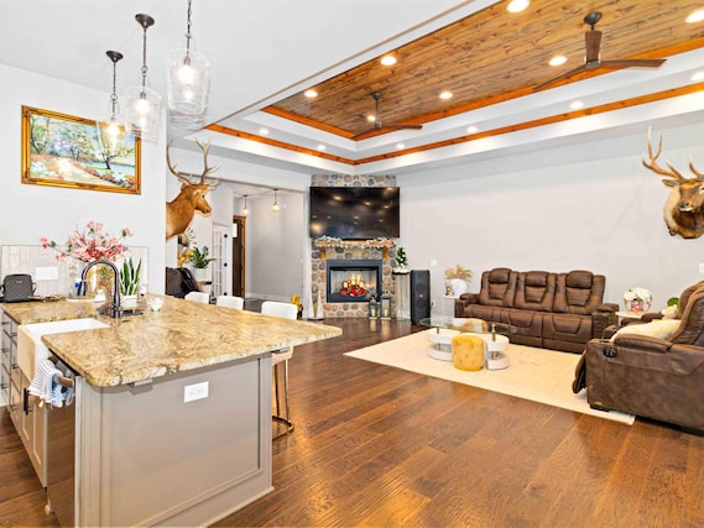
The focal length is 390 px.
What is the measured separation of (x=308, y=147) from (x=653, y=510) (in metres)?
6.14

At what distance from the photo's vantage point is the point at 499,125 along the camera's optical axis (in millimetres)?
5695

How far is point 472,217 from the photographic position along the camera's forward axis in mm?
7240

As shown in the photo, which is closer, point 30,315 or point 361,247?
point 30,315

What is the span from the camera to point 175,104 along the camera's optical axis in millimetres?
2309

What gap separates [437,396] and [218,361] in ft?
8.46

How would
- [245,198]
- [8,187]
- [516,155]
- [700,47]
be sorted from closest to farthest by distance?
1. [8,187]
2. [700,47]
3. [516,155]
4. [245,198]

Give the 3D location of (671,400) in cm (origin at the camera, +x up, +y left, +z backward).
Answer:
(-101, -237, -302)

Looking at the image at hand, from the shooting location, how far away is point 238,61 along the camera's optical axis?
3.20 metres

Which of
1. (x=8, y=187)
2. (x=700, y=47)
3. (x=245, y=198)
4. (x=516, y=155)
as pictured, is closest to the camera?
(x=8, y=187)

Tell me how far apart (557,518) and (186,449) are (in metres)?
1.82

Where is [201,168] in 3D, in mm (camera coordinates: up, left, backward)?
(1494, 2371, -6020)

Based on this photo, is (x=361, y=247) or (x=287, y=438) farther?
(x=361, y=247)

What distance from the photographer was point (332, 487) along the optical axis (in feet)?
7.16

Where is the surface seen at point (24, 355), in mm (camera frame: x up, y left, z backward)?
(-480, 1721, -1972)

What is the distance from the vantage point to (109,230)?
148 inches

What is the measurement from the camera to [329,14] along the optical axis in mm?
2587

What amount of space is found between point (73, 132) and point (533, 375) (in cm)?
521

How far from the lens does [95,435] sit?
4.83ft

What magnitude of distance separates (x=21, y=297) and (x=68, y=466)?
215 centimetres

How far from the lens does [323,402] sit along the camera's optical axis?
3.43m

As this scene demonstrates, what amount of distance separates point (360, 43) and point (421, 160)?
13.8 ft

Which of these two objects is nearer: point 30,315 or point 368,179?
point 30,315
